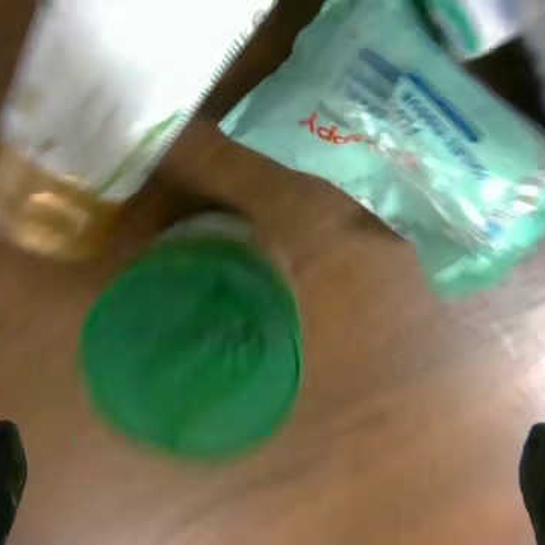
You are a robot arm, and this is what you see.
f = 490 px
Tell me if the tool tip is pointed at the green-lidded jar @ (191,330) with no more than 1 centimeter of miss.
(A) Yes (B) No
(B)
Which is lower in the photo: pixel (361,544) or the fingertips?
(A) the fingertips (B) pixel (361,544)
(B)
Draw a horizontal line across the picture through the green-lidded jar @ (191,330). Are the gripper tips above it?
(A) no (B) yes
(A)
